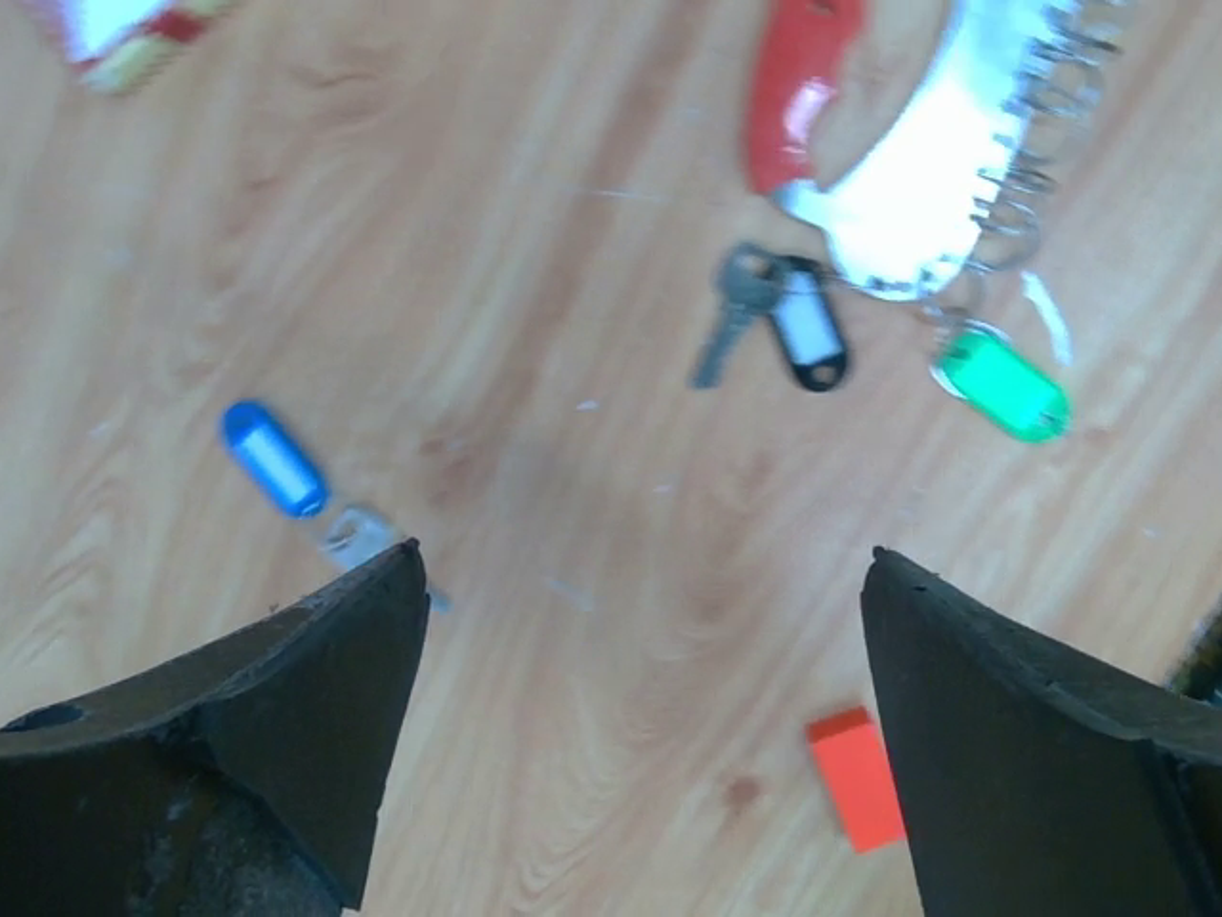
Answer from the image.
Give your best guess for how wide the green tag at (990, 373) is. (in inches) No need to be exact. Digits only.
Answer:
1
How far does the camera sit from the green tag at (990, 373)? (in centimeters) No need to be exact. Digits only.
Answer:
28
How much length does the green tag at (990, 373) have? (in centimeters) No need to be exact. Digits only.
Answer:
5
